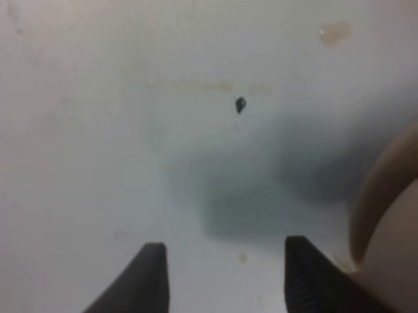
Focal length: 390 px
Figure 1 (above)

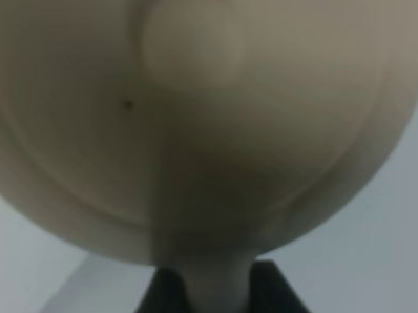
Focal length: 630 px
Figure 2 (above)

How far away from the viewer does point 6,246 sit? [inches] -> about 15.9 inches
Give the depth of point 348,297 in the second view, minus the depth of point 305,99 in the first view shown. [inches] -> 16.5 inches
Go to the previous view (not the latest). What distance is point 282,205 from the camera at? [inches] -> about 5.2 inches
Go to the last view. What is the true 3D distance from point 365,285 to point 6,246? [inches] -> about 11.5 inches
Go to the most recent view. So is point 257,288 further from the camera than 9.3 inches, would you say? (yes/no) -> no
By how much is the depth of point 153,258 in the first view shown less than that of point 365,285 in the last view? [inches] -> 16.9 inches
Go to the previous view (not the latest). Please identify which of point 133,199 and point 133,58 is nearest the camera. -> point 133,58
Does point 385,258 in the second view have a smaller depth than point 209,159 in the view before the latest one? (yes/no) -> no
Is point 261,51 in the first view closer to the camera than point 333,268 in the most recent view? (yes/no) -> yes
